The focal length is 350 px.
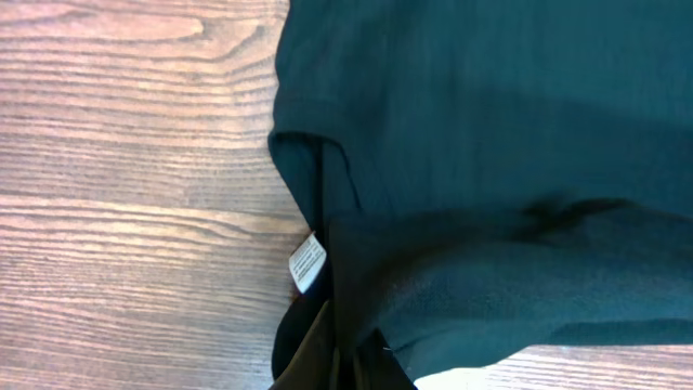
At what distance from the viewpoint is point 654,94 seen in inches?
8.87

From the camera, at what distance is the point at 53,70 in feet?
0.739

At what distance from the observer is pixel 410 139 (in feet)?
0.734

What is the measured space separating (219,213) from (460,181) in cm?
15.7

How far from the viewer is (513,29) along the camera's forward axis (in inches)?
8.78

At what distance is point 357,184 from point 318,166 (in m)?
0.028

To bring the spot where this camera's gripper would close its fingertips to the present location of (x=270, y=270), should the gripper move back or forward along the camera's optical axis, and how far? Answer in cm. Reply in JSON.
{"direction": "forward", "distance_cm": 13.5}

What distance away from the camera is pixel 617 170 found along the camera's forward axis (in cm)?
22.5

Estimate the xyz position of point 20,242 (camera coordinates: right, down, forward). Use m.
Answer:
(-0.215, 0.030, 0.229)

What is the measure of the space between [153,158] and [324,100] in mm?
118

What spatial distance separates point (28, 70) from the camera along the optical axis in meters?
0.225

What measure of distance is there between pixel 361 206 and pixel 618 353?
0.200 meters

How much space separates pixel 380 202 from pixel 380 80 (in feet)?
0.252

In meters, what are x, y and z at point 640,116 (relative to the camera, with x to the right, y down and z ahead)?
(0.190, -0.052, 0.226)

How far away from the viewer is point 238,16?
0.737 ft

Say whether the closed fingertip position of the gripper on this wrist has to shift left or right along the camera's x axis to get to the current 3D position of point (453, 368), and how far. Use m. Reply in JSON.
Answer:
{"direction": "right", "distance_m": 0.067}

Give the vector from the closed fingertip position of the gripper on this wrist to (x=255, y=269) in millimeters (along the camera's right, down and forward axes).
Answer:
(-60, 14, 135)

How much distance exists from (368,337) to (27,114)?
275 millimetres

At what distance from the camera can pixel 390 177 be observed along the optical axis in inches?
8.77

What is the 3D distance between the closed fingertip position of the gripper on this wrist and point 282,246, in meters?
0.141

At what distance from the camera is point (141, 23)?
225mm

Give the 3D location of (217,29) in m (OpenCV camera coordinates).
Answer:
(-0.084, -0.107, 0.225)
